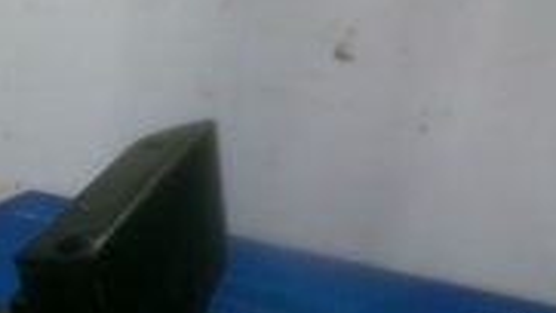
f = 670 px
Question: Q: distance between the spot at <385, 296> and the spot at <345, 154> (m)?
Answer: 0.058 m

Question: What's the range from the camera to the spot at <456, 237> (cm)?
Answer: 26.5 cm

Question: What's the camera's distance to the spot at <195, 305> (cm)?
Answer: 10.1 cm

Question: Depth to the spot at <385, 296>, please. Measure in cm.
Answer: 25.2 cm

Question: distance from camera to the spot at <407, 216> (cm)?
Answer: 26.8 cm

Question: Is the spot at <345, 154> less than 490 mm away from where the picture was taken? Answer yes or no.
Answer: yes

